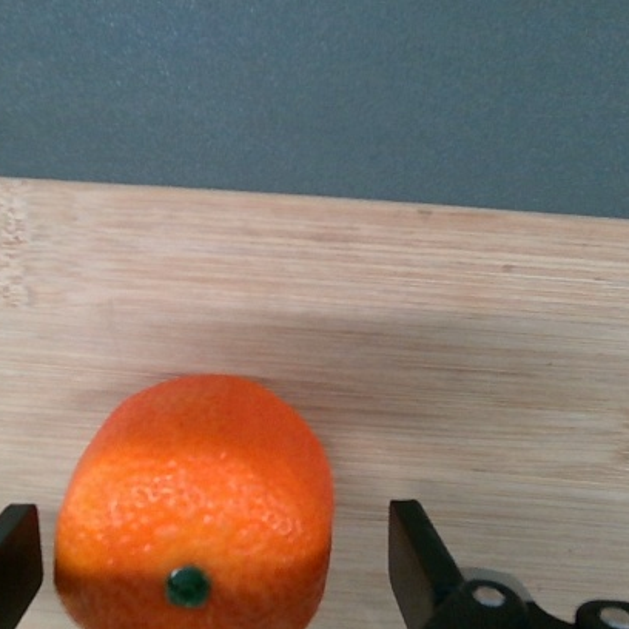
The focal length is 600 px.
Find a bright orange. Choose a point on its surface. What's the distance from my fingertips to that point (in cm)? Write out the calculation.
Where the fingertips would meet: at (216, 540), depth ≈ 16.4 cm
Bright orange: at (204, 478), depth ≈ 12.1 cm
Forward = object depth - fingertip depth = 12.1 - 16.4 = -4.3 cm
Right of the fingertips ≈ 0.0 cm
Down from the fingertips ≈ -2.9 cm
Total distance = sqrt(forward^2 + right^2 + down^2) = sqrt((-4.3)^2 + 0.0^2 + (-2.9)^2) = 5.2 cm
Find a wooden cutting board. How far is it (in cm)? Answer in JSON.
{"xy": [521, 373], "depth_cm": 16.5}
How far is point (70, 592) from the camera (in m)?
0.126
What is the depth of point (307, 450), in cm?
14.0
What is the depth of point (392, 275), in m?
0.162
